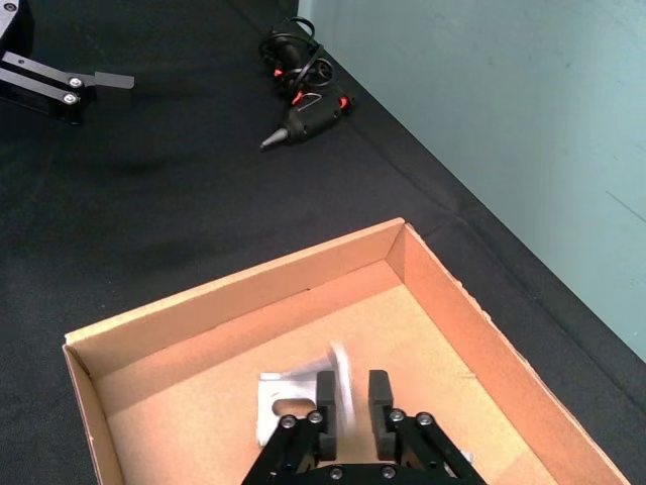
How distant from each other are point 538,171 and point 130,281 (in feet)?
1.857

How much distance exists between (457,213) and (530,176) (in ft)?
1.079

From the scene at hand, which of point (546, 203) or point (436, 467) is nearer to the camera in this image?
point (436, 467)

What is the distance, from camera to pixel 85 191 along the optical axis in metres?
0.267

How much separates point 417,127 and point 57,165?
623mm

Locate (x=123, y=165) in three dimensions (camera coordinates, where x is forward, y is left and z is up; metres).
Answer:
(0.290, 0.146, 0.057)

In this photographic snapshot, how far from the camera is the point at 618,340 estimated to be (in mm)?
291

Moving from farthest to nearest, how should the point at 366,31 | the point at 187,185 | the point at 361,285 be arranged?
the point at 366,31, the point at 187,185, the point at 361,285

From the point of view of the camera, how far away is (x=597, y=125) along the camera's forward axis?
19.55 inches

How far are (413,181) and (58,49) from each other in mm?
343

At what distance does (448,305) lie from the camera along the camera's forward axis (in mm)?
250

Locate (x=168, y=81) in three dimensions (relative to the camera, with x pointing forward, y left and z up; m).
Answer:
(0.365, 0.142, 0.150)

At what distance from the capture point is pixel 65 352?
0.169 metres

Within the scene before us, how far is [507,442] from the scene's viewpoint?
0.227 metres

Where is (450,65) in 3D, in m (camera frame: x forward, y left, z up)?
(0.649, -0.211, 0.292)

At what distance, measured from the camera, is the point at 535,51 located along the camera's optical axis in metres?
0.533

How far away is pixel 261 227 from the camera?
0.285m

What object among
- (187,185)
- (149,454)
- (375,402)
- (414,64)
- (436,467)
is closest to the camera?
(436,467)

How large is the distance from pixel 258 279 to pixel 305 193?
0.382 feet

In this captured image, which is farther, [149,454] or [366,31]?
[366,31]

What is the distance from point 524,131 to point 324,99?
0.368 metres

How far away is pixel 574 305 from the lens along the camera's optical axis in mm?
303

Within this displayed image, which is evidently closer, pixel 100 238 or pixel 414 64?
pixel 100 238
